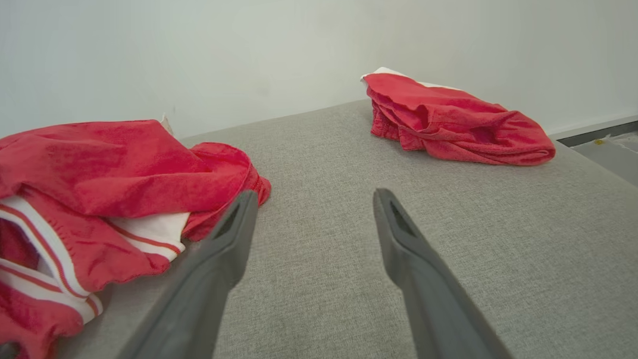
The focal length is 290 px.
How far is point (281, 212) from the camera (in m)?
0.251
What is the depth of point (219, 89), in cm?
58.2
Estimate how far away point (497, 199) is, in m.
0.239
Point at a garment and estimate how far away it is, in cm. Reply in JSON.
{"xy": [429, 115], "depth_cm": 25.3}
